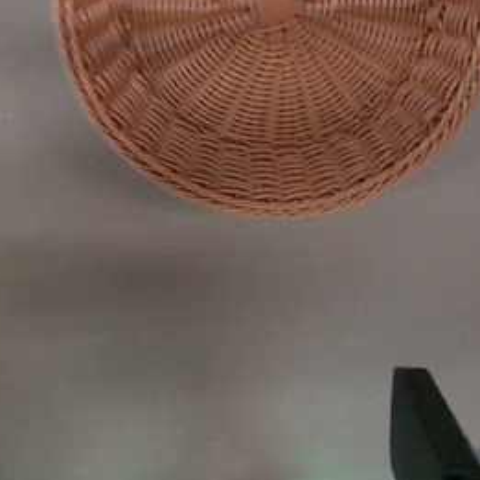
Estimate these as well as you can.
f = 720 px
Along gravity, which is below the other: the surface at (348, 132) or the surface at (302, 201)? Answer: the surface at (348, 132)
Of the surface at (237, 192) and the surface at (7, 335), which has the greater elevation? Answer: the surface at (237, 192)
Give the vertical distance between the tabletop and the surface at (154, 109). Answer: 1.9 centimeters
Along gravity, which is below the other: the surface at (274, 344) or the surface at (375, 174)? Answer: the surface at (274, 344)
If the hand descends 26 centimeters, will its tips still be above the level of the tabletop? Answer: yes
